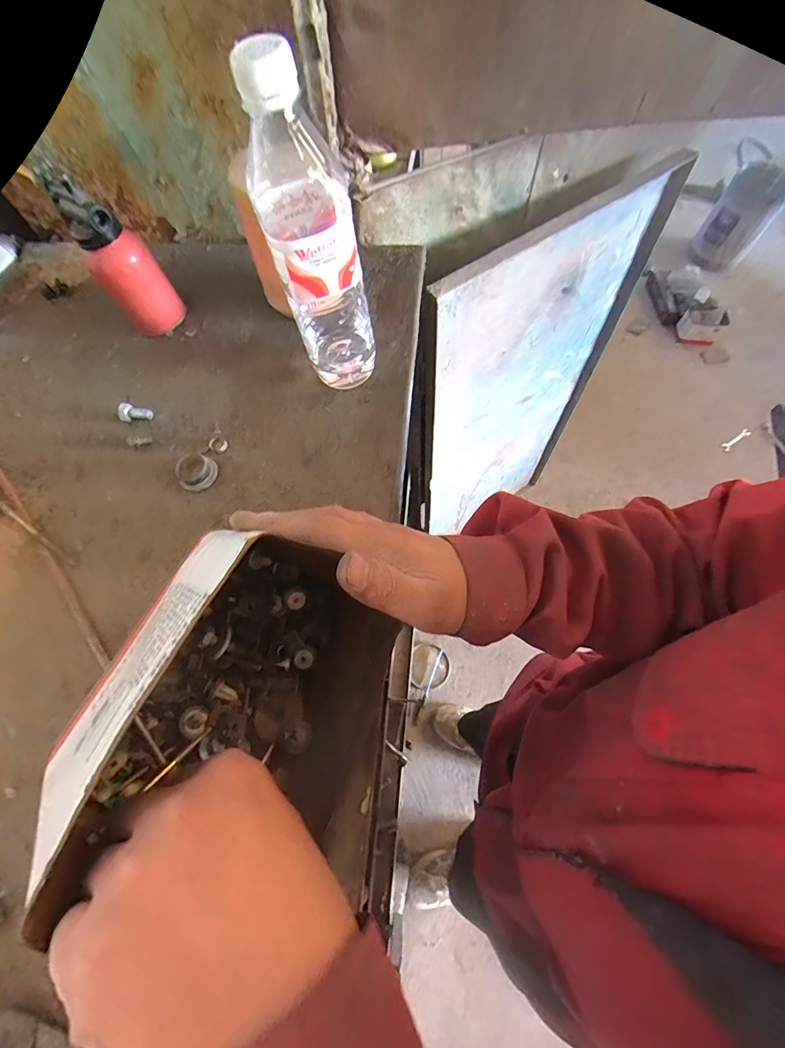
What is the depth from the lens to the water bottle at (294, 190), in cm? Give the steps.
Edges: (239, 39), (365, 381)
Actual size across the view ~ 27.7 cm
Apparent size = sqrt((365 - 239)**2 + (381 - 39)**2) = 364 px
Focal length ~ 420 px
Depth = focal length * actual size / apparent size = 420 * 27.7 / 364 = 32.0 cm
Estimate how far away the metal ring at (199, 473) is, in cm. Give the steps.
Edges: (174, 473), (218, 473)
Actual size across the view ~ 4.0 cm
Apparent size = 218 - 174 = 44 px
Depth = focal length * actual size / apparent size = 420 * 4.0 / 44 = 38.2 cm
